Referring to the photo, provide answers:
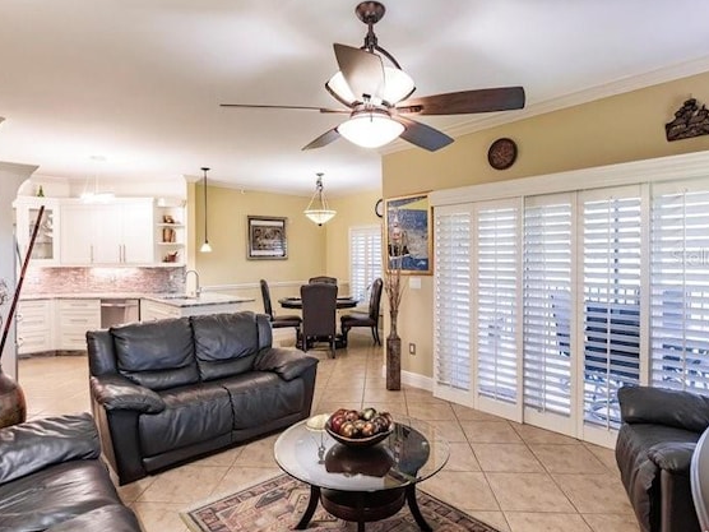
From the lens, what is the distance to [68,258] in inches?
255

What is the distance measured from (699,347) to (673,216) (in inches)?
34.3

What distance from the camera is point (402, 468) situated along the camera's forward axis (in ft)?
6.80

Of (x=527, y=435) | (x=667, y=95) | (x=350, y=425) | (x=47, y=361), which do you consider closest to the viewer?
(x=350, y=425)

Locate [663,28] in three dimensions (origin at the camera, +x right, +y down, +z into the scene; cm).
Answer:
(172, -132, 229)

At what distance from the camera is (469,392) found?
4.04 m

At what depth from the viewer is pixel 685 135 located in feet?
9.02

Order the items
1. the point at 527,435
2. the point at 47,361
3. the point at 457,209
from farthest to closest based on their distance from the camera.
the point at 47,361 > the point at 457,209 > the point at 527,435

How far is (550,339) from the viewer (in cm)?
344

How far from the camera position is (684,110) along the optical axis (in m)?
2.74

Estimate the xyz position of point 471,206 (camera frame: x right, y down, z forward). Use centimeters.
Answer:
(110, -57, 395)

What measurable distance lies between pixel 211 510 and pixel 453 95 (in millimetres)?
2655

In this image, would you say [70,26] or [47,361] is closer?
[70,26]

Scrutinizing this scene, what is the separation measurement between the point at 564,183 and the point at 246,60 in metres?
2.48

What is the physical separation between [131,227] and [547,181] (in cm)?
600

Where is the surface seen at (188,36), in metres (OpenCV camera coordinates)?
(-0.94, -1.30, 2.36)

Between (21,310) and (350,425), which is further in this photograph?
(21,310)

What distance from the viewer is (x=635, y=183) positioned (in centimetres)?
291

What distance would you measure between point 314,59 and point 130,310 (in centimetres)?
528

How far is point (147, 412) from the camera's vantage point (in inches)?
110

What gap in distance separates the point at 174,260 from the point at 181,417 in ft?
14.6

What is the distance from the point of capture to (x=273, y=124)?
3902mm

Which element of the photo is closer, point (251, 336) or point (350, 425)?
point (350, 425)
